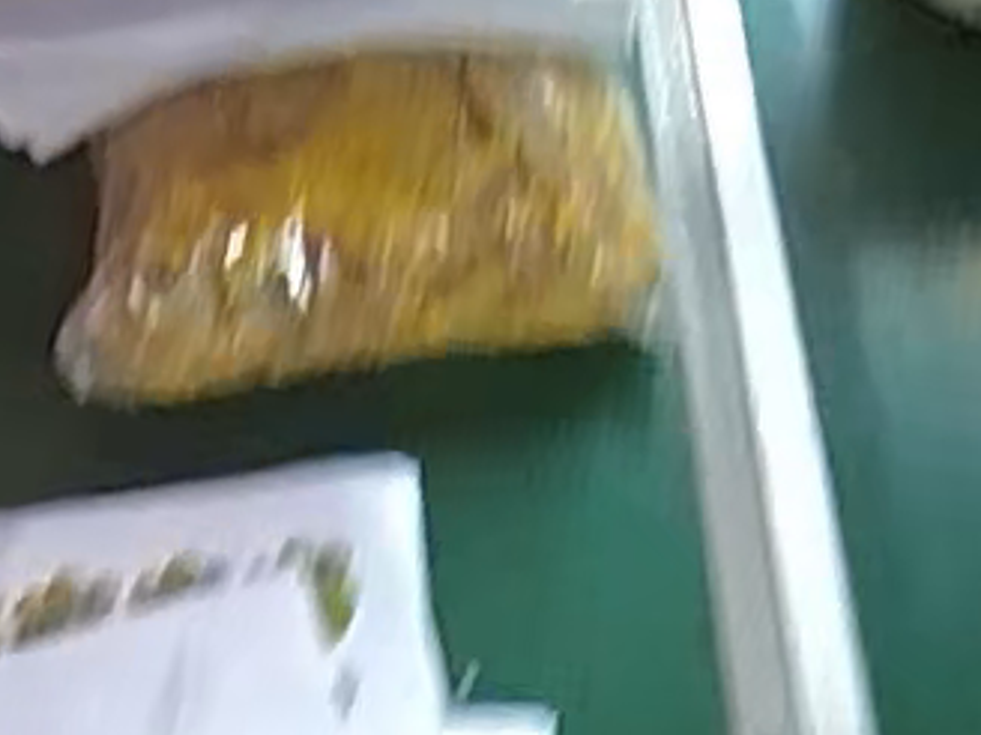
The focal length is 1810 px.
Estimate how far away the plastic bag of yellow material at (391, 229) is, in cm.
57.8
